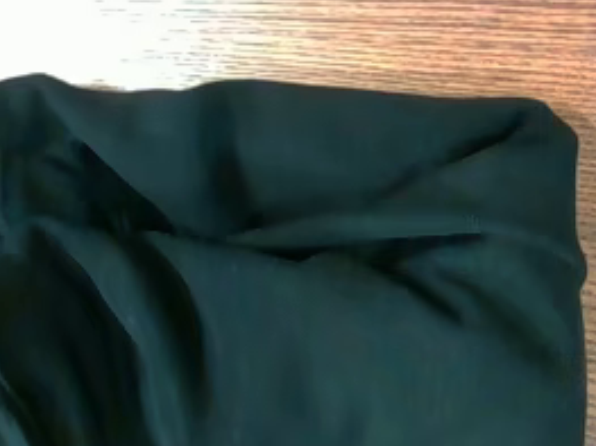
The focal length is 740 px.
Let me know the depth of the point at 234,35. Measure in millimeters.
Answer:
242 mm.
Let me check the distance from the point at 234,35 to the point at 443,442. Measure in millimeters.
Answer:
140 mm.
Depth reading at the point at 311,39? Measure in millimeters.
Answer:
235 mm.
